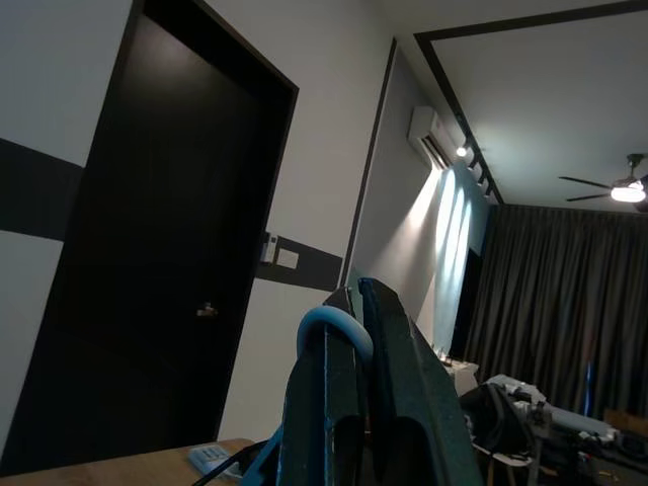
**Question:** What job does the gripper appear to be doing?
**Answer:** It seems to be holding up a light blue loop-shaped item, though the purpose isn't clear.

**Question:** Estimate the camera's range to the point at (331, 315). Roughly is fine. Spell it out.
**Answer:** eighty millimetres

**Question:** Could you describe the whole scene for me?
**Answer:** A dim room is seen at a tilt, with a dark door on the left, pale walls crossed by a dark stripe, and long dark curtains at the back. A ceiling fan with a lit lamp, a wall air conditioner and track spotlights are up high. Dark gripper jaws hold a light blue curved item in the foreground, above a wooden surface with a pale remote-like object on it.

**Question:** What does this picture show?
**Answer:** It shows a dark gripper with a light blue curved item in a dimly lit room with a black door, dark curtains and a ceiling fan.

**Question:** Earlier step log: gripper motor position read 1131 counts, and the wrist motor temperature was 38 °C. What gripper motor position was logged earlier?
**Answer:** The gripper motor position was logged as 1131 counts.

